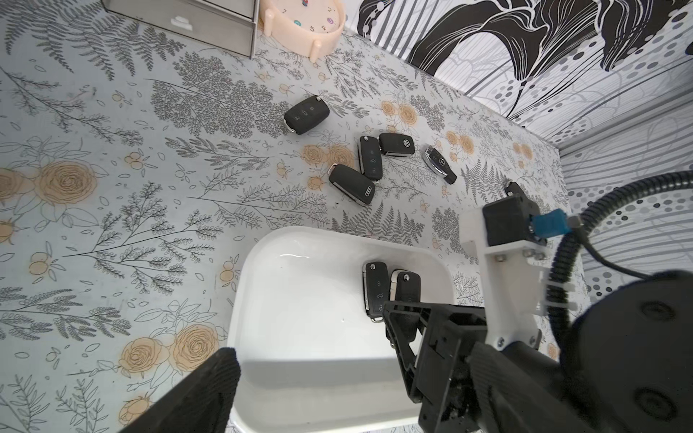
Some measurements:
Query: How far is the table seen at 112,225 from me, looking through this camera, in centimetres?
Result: Close to 22.8 cm.
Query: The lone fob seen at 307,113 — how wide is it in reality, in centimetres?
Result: Something like 3.6 cm.
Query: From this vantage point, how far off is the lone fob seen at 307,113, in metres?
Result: The depth is 0.329 m.
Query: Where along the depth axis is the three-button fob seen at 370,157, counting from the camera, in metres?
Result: Roughly 0.359 m.
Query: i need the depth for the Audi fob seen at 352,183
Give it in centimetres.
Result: 33.2 cm.
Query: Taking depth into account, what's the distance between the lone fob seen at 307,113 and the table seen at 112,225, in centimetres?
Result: About 23.8 cm, straight-line.
